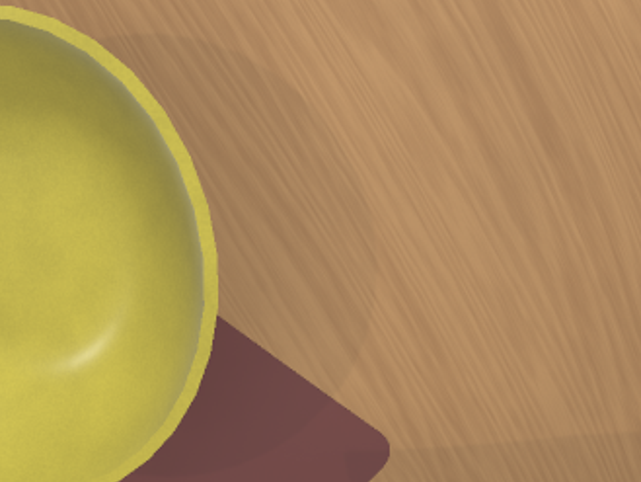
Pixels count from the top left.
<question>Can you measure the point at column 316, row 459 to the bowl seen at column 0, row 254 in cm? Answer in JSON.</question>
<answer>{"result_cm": 10.8}</answer>
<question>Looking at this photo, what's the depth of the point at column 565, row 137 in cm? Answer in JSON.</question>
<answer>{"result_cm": 16.0}</answer>
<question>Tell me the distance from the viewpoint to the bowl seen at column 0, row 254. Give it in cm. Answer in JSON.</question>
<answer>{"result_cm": 16.2}</answer>
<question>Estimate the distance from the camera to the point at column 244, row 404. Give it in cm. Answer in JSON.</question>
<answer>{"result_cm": 17.5}</answer>
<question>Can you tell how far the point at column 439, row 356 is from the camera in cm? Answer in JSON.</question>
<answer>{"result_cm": 17.2}</answer>
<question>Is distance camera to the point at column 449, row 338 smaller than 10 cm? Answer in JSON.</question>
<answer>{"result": false}</answer>
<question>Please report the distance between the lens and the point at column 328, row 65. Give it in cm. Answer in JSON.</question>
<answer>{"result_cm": 15.7}</answer>
